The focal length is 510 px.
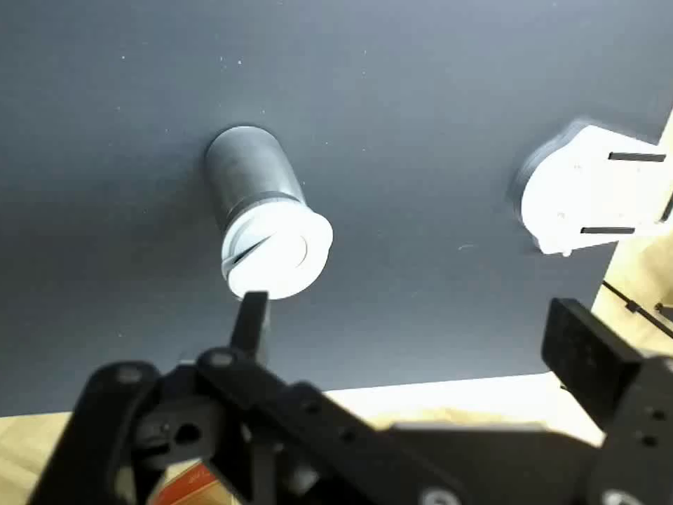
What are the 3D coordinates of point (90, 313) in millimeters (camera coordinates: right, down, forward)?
(-318, 78, 649)

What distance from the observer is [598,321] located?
0.463 feet

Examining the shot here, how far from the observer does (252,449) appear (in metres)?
0.097

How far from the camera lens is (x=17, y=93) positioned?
20.27 inches

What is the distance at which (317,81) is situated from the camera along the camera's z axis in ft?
1.945

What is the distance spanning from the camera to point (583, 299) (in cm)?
88.1

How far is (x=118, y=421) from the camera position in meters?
0.091

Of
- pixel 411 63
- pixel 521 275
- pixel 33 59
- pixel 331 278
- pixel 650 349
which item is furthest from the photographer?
pixel 650 349

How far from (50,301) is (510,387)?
6.164 feet

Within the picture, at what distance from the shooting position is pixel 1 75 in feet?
1.653

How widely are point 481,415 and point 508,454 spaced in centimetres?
220.6

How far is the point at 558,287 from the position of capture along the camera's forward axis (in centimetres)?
85.3

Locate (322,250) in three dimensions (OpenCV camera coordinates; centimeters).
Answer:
(-1.2, -0.2, 42.4)

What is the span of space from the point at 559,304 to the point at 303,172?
50.8cm

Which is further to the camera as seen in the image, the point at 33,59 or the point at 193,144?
the point at 193,144

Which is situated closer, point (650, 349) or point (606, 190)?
point (606, 190)

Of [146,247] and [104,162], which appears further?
[146,247]

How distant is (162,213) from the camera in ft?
2.017

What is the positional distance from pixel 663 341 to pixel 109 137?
240.7cm

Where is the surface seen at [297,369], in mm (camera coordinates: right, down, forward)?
(-60, 179, 785)

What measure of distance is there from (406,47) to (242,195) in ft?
0.996

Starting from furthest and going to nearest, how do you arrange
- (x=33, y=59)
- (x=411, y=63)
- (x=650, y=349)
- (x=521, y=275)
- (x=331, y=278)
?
(x=650, y=349) > (x=521, y=275) > (x=331, y=278) > (x=411, y=63) > (x=33, y=59)

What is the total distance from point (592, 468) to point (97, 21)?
0.574 metres
